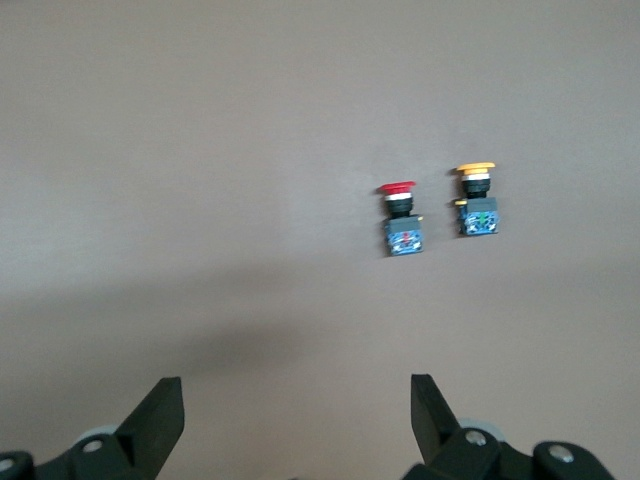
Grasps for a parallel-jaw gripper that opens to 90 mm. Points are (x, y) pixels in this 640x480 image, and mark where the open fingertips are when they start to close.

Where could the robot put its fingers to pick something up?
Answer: [[443, 203], [497, 197]]

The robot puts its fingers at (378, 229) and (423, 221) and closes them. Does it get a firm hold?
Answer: Yes

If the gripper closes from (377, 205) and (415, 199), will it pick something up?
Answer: Yes

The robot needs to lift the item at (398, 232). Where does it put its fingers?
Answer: [[374, 222], [426, 215]]

